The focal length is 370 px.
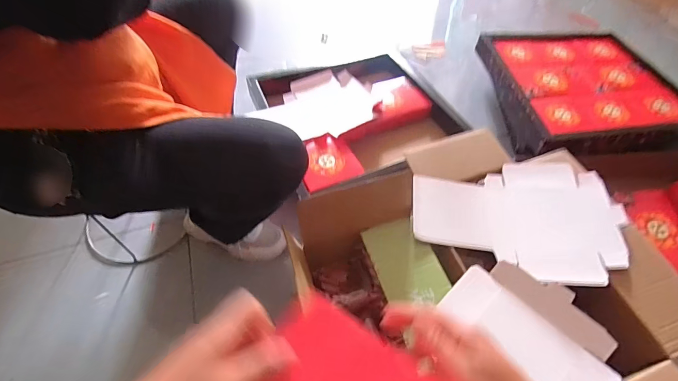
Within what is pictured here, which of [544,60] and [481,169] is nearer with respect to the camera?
[481,169]

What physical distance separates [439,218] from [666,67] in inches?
49.55

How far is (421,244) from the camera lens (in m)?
0.641

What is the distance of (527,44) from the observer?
3.560 ft

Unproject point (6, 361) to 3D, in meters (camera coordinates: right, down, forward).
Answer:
(-0.681, 0.350, 0.758)

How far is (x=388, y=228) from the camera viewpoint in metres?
0.653

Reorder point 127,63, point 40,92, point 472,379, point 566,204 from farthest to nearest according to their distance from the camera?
point 566,204
point 127,63
point 40,92
point 472,379

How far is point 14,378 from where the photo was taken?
72.2 centimetres

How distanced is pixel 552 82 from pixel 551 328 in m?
0.681

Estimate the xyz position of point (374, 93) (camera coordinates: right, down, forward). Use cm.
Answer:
(9.3, -25.2, 95.5)

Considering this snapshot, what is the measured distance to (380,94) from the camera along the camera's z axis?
95.1 centimetres

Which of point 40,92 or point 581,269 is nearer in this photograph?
point 40,92

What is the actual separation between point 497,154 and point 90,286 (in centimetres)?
93.2

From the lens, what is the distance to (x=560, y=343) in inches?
21.58

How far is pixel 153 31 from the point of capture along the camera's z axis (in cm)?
69.2

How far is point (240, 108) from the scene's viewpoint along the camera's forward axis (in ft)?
3.684

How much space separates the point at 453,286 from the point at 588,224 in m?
0.281

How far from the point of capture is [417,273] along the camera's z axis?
2.019 ft

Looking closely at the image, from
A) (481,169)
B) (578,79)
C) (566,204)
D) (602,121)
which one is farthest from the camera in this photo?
(578,79)

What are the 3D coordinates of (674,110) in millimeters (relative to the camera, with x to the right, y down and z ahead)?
(818, -196, 902)

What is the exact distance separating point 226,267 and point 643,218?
2.991 ft

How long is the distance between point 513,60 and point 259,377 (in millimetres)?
1040

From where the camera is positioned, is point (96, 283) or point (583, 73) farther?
point (583, 73)
